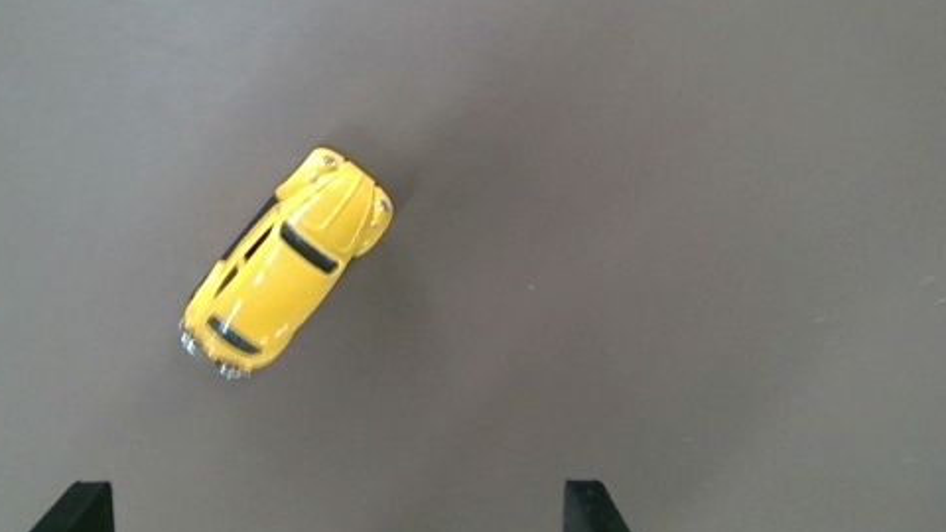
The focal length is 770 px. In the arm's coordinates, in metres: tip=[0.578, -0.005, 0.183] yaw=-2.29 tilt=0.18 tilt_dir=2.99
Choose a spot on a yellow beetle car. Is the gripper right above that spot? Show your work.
Yellow beetle car: at (328, 215)
Going straight down, the gripper lands at: (325, 260)
Gap right in the picture ~ 0.002 m
Gap up in the picture ~ 0.019 m
Picture right, in the arm's axes = (cos(yaw), sin(yaw)) = (cos(-2.29), sin(-2.29)) = (-0.659, -0.752)
Picture up, in the arm's axes = (-sin(yaw), cos(yaw)) = (0.752, -0.659)
Move = gap right * picture right + gap up * picture up = 0.002 * (-0.659, -0.752) + 0.019 * (0.752, -0.659) = (0.013, -0.014) m
New position = tip + move = (0.578, -0.005) + (0.013, -0.014) = (0.591, -0.019) m
Length of the move = sqrt(0.013**2 + (-0.014)**2) = 0.019 m
Lined up (within 0.02 m)? 0.019 < 0.02, so yes
